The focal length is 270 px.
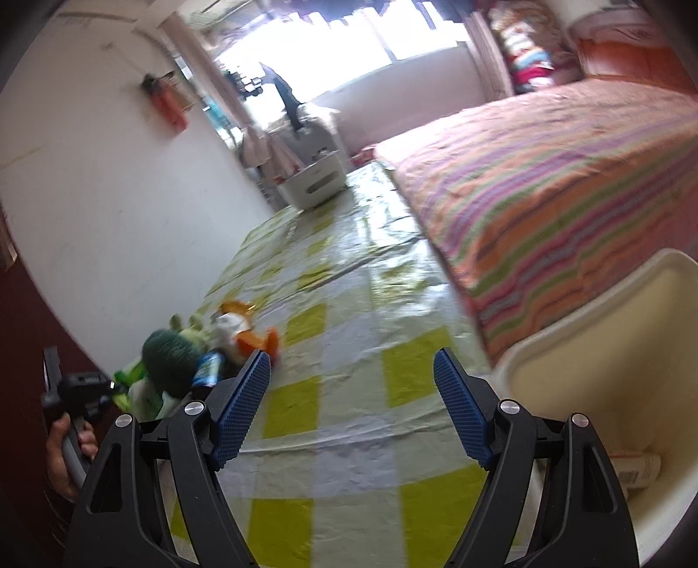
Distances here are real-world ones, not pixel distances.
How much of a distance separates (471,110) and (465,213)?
3.837ft

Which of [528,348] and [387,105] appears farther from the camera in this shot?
[387,105]

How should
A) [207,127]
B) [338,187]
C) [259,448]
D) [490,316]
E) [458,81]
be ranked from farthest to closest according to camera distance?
[458,81] → [207,127] → [338,187] → [490,316] → [259,448]

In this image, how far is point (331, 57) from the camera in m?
1.892

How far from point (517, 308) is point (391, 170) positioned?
0.691 metres

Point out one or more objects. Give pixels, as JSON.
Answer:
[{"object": "smooth cream plastic bin", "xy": [611, 350]}]

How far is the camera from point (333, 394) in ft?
0.647

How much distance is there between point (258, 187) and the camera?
64.83 inches

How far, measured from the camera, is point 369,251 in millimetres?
363

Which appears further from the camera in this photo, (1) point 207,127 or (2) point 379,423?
(1) point 207,127

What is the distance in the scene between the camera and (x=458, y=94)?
2.030 metres

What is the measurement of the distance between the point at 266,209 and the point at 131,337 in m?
1.266

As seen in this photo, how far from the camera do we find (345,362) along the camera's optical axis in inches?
8.64

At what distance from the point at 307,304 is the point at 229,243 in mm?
998

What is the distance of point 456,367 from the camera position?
94 millimetres

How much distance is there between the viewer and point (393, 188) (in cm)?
55.4

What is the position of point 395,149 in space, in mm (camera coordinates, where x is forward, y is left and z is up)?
(990, -183, 558)

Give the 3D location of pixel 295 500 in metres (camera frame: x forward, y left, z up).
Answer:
(0.132, 0.036, -0.140)
